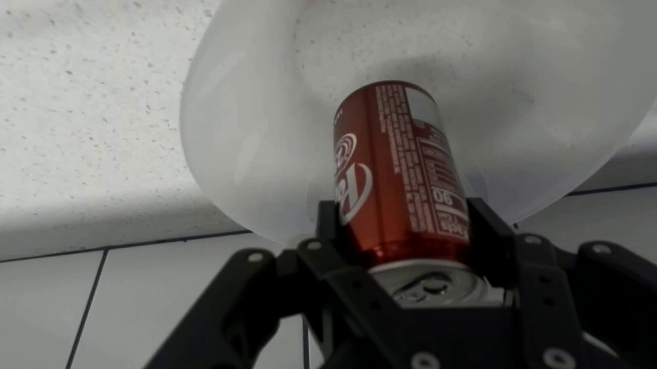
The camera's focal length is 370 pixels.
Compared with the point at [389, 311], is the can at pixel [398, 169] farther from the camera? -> yes
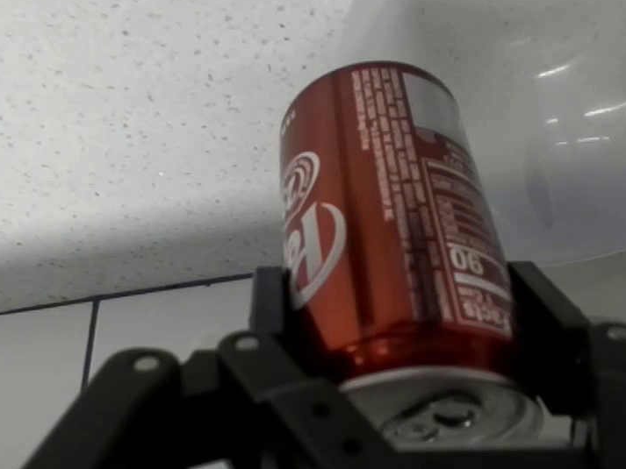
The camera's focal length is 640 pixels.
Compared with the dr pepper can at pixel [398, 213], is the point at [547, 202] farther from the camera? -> yes
